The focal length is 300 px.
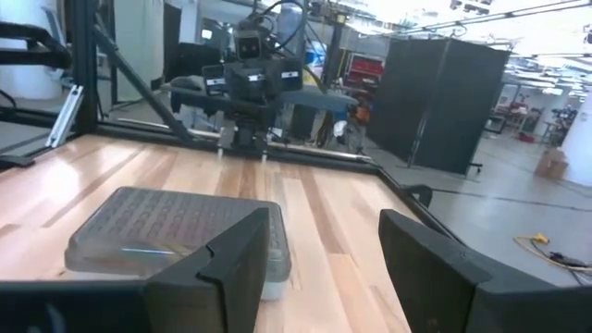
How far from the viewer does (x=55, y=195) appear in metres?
0.432

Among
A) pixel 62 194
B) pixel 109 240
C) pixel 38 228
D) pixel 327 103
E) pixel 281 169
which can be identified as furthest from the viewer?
pixel 327 103

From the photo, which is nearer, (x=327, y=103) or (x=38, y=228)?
(x=38, y=228)

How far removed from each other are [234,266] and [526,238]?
3441mm

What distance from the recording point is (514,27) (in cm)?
434.0

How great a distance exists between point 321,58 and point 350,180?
980 mm

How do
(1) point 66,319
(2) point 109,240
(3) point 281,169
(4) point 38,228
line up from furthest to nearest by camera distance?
1. (3) point 281,169
2. (4) point 38,228
3. (2) point 109,240
4. (1) point 66,319

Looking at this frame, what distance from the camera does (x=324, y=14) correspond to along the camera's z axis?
148.2cm

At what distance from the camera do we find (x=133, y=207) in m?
0.330

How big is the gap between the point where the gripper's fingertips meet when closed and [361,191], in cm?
58.6

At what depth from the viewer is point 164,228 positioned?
1.001ft

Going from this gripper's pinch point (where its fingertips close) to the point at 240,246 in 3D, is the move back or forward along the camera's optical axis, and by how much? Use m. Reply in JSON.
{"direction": "back", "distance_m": 0.035}

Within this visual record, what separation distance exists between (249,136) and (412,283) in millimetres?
682

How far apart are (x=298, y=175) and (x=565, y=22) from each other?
18.096ft

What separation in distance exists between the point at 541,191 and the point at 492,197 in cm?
121.4

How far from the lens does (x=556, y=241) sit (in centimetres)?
274.2

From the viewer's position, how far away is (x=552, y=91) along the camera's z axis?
443.7 cm

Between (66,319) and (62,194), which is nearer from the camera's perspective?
(66,319)

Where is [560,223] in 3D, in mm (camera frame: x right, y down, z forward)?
(2839, 580, 3205)

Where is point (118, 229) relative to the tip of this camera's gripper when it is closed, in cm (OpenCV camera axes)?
(-18.3, 4.0, 17.9)

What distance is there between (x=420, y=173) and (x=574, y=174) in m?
2.437

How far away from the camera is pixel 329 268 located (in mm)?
398

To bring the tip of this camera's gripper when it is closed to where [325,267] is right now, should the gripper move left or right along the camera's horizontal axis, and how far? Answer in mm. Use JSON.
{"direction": "right", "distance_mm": 27}

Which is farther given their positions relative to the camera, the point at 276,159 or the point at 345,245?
the point at 276,159

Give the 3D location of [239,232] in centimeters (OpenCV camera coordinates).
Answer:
(-1.6, 1.7, 8.3)

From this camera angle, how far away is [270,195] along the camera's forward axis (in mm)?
570

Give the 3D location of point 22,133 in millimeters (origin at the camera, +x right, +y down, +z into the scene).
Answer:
(-561, -74, 609)
